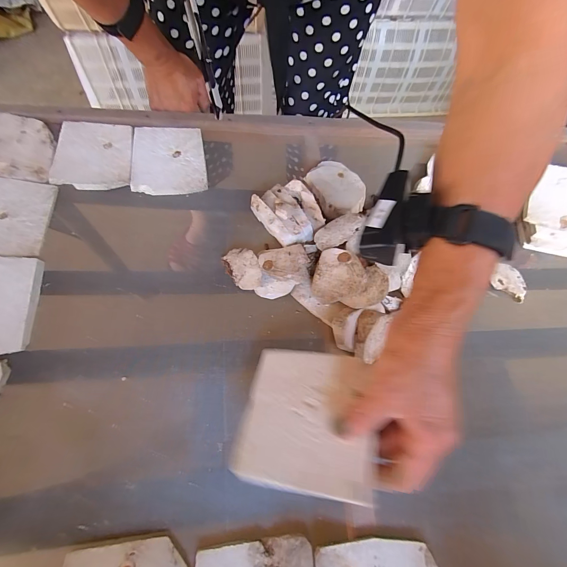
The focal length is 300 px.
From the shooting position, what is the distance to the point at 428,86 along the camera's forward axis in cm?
103.8

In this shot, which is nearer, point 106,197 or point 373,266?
point 373,266

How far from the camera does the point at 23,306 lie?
32.7 centimetres

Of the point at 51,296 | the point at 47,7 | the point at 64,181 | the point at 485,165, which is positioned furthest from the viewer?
the point at 47,7

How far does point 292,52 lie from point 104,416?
0.54 m

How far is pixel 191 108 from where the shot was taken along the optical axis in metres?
0.45

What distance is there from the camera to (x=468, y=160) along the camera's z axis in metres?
0.21

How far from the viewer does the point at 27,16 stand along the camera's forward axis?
1.14 m

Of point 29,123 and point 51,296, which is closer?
point 51,296

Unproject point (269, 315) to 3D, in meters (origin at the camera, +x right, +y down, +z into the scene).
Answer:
(-0.017, 0.039, 0.360)

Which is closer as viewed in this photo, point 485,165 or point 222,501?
point 485,165

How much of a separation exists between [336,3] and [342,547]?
0.61 meters

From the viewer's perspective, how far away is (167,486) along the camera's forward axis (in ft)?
0.97

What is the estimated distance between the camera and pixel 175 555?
27.5cm

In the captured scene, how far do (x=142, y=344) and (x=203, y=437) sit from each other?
12.4cm

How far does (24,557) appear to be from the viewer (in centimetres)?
26.3

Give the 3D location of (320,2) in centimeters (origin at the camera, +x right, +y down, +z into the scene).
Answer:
(4.8, -37.2, 38.8)

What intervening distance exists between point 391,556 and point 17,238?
1.726 feet

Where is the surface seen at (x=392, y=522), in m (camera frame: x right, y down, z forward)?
(0.105, 0.230, 0.292)

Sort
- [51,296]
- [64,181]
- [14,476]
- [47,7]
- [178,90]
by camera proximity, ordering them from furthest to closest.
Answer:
1. [47,7]
2. [178,90]
3. [64,181]
4. [51,296]
5. [14,476]

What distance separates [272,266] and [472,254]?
20.0 centimetres

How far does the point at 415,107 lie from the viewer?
1.14 metres

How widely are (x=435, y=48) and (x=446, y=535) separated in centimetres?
122.6
